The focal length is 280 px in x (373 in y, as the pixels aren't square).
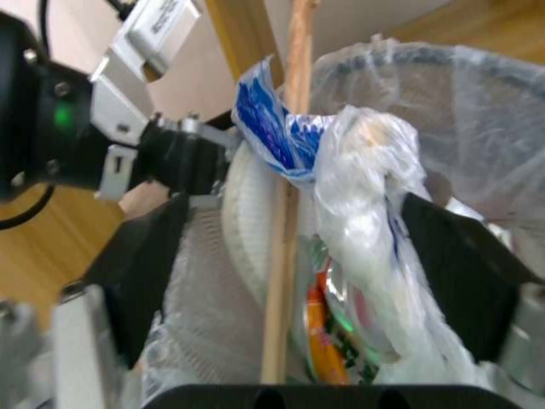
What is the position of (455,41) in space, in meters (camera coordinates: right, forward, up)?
(0.402, 0.602, 0.268)

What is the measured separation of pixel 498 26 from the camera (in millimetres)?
577

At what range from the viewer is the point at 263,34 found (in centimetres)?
63.2

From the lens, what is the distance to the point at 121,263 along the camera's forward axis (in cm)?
7.9

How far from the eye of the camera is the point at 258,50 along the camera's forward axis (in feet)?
1.884

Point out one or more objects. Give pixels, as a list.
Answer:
- wooden stick (284,239)
- blue-white wrapper (273,130)
- clear crumpled bag (368,215)

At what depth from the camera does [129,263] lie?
80 mm

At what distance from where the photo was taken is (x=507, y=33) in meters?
0.550

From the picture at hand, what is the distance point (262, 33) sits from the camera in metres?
0.619

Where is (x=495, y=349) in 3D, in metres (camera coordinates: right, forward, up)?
(0.065, 0.079, -0.032)

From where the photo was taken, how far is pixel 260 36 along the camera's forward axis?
0.602 meters
